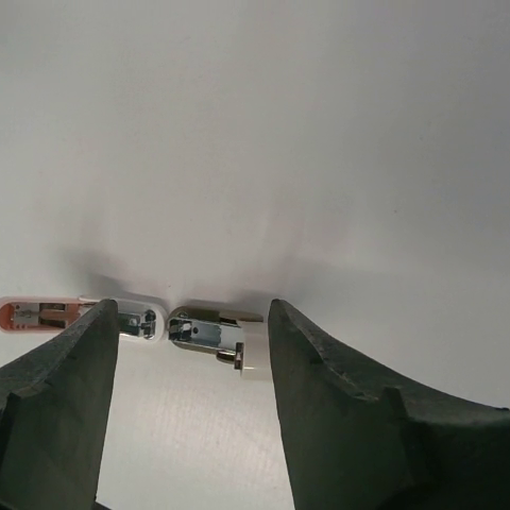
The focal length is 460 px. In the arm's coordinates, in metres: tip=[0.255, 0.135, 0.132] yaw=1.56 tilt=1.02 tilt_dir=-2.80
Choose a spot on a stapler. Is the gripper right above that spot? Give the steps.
Stapler: pixel (211, 324)
Spot straight below the gripper: (302, 293)
Gap right in the picture ≈ -0.050 m
Gap up in the picture ≈ -0.019 m
Picture right, in the arm's axes = (cos(yaw), sin(yaw)) = (cos(1.56), sin(1.56)) = (0.011, 1.000)
Picture up, in the arm's axes = (-sin(yaw), cos(yaw)) = (-1.000, 0.011)
Move = gap right × picture right + gap up × picture up = -0.050 × (0.011, 1.000) + (-0.019) × (-1.000, 0.011) = (0.018, -0.050) m
Goal = tip + move = (0.255, 0.135) + (0.018, -0.050) = (0.273, 0.085) m
Distance to move = √(0.018² + (-0.050)²) = 0.053 m
Lined up (within 0.02 m)? 0.053 ≥ 0.02, so no
